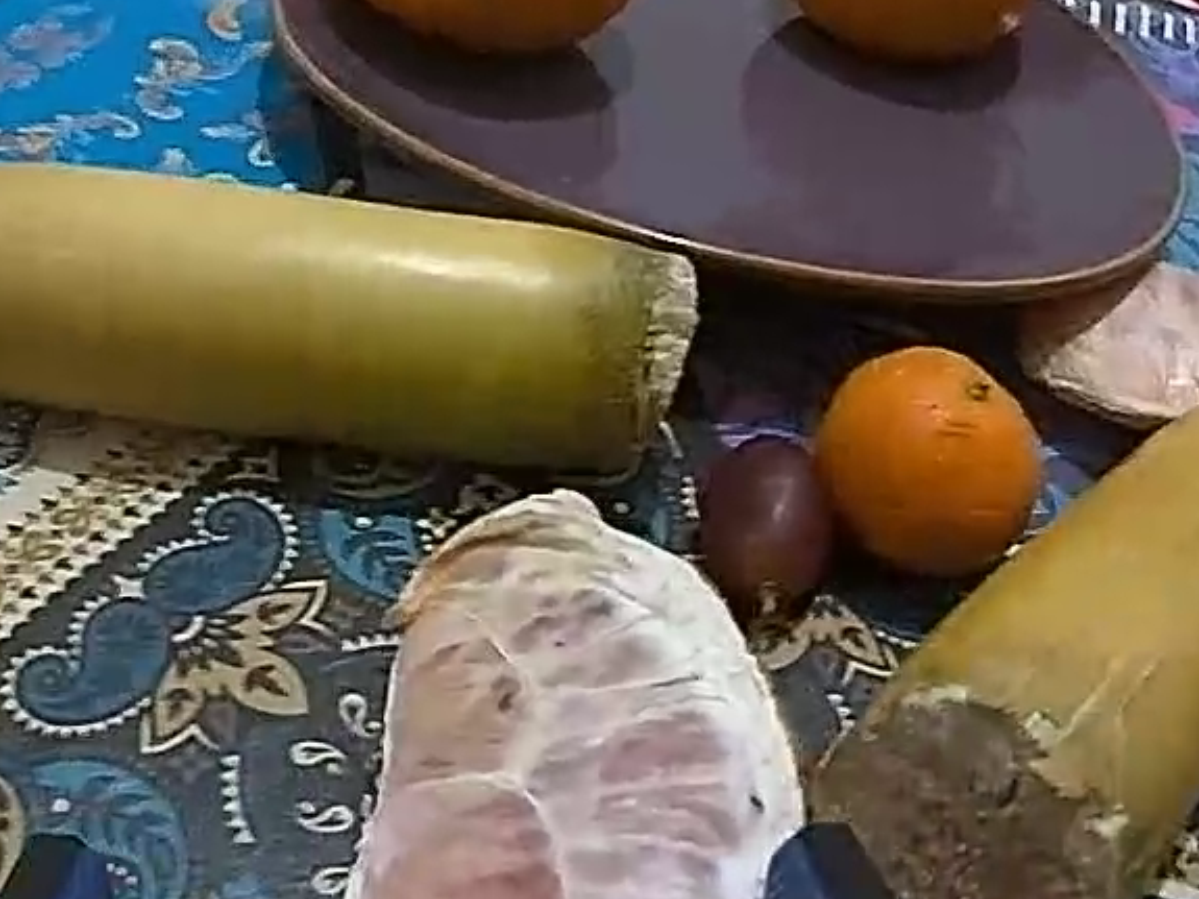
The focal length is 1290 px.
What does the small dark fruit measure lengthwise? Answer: 2.6 centimetres
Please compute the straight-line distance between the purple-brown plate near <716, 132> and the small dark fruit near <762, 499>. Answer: 10.7 centimetres
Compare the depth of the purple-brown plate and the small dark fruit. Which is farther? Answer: the purple-brown plate
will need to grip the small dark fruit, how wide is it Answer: 1.9 centimetres
